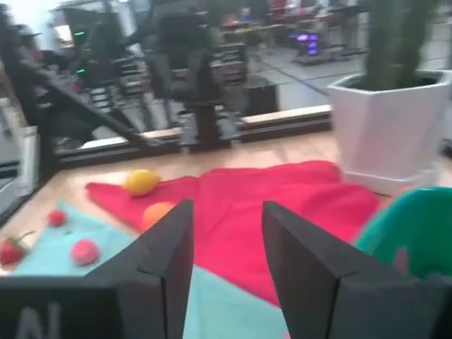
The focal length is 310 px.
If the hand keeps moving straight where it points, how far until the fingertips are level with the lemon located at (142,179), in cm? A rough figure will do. Roughly 36 centimeters.
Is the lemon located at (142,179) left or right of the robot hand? Left.
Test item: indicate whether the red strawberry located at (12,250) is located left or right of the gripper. Left.
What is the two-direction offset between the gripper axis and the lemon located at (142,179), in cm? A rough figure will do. Left 11 centimeters, down 14 centimeters.
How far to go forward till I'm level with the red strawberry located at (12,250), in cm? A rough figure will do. Roughly 23 centimeters.
